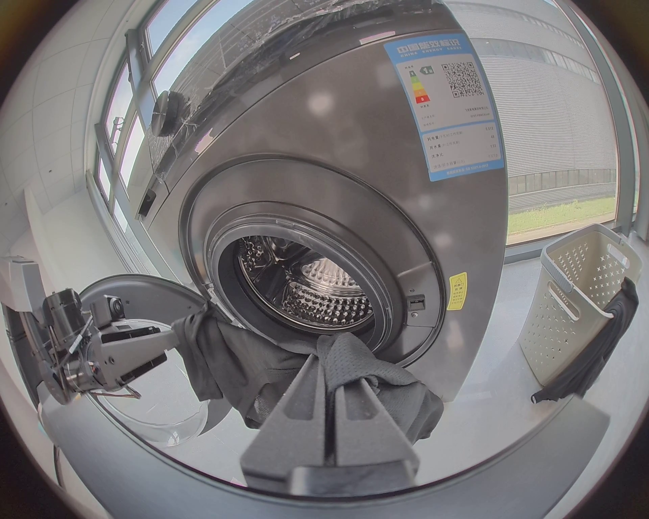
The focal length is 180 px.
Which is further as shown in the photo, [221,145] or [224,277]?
[224,277]

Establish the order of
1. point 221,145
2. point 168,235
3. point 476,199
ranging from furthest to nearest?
point 168,235
point 221,145
point 476,199

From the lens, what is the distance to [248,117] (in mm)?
124

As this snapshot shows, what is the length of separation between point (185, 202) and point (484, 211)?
35.2 centimetres

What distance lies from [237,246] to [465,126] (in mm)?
353

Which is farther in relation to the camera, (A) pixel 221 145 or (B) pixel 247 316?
(B) pixel 247 316

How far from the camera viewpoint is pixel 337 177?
14.1 centimetres

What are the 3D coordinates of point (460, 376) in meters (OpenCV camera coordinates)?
(0.276, 0.240, 0.258)

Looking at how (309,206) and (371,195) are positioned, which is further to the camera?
(309,206)

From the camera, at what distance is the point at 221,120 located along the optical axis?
0.420 feet

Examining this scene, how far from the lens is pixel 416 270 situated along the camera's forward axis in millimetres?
172

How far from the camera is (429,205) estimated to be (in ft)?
0.424

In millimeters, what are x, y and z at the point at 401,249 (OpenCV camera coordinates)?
(75, -9, 165)

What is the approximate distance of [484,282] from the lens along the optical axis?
147mm

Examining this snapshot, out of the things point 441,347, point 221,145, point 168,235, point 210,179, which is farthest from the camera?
point 168,235

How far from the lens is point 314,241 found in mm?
188

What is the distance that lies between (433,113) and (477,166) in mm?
53

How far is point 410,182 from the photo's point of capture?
124mm

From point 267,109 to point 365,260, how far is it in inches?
6.84

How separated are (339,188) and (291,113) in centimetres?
7.6

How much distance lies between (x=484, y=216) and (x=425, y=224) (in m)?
0.055

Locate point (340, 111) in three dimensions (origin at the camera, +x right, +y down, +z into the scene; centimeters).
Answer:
(1.2, -11.2, 10.8)

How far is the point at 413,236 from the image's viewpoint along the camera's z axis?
15.0cm
